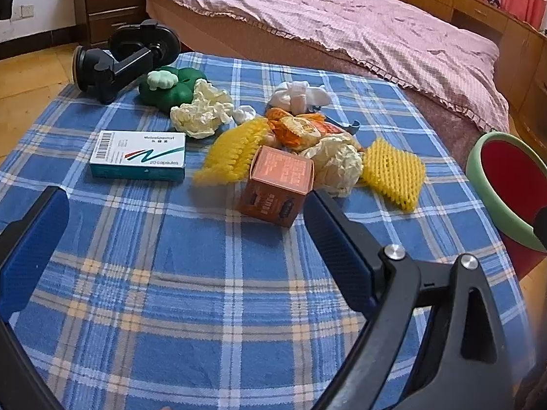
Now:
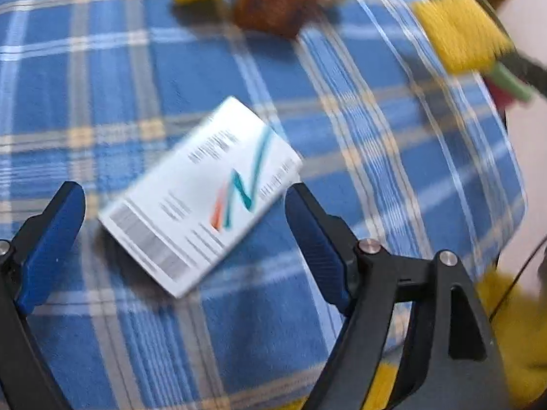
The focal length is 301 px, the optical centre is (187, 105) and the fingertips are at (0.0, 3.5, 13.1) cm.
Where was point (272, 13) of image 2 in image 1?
[264, 205]
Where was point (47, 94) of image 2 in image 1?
[79, 229]
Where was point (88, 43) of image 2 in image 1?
[119, 203]
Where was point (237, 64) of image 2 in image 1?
[225, 244]
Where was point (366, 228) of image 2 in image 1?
[292, 392]
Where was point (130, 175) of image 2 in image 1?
[114, 301]
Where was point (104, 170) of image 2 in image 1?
[98, 291]
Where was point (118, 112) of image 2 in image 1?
[122, 258]
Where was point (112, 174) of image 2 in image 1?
[102, 296]
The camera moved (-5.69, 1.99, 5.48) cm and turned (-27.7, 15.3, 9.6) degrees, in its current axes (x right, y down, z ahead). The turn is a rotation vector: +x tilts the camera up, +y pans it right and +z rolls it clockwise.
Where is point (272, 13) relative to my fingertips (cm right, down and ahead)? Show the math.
Same point in image 1: (264, 205)
Lens distortion: small
Without the rotation = (264, 205) rotated by (27.7, -15.3, -9.6) degrees = (182, 48)
Parallax in x = 182 - 272 = -90 px
Pixels from centre = 182 - 187 = -5 px
Depth = (focal length * move right - pixels from centre * move ahead) / parallax = (301 * (-5.69) - (-5) * 5.48) / (-90) = (-1712.69 - (-27.4)) / (-90) = -1685.29 / (-90) = 18.7 cm
Right of the camera ≈ 5.6 cm
Down from the camera ≈ -6.1 cm
From the fingertips = (right, down, depth) - fingertips = (5.6, -6.1, 18.7) - (0.0, 3.5, 13.1) = (5.6, -9.6, 5.6) cm
Would closing now pinch that exact spot? no
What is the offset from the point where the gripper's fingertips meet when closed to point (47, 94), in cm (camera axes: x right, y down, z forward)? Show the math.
Same point in image 1: (79, 229)
Lens distortion: large, but it mostly cancels out here
Without the rotation = (79, 229) rotated by (27.7, -15.3, -9.6) degrees = (3, 106)
Parallax in x = 3 - 47 = -44 px
Pixels from centre = 3 - 187 = -184 px
Depth = (focal length * move right - pixels from centre * move ahead) / parallax = (301 * (-5.69) - (-184) * 5.48) / (-44) = (-1712.69 - (-1008.32)) / (-44) = -704.37 / (-44) = 16.0 cm
Right of the camera ≈ -8.1 cm
Down from the camera ≈ -0.6 cm
From the fingertips = (right, down, depth) - fingertips = (-8.1, -0.6, 16.0) - (0.0, 3.5, 13.1) = (-8.1, -4.1, 2.9) cm
Would closing now pinch that exact spot? no
